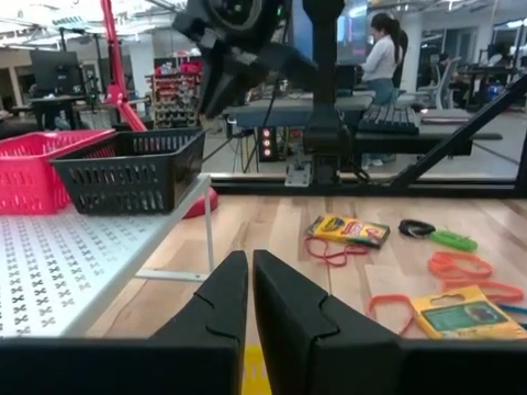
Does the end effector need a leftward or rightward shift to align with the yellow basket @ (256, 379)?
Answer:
right
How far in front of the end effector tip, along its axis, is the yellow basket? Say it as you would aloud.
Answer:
thirteen centimetres
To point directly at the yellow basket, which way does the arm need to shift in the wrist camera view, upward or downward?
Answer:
down
